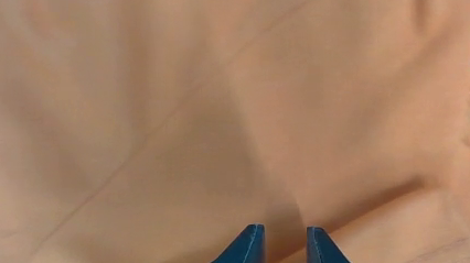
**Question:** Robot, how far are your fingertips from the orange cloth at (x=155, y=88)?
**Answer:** 0.072m

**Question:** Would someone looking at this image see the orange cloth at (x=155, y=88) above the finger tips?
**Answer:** yes

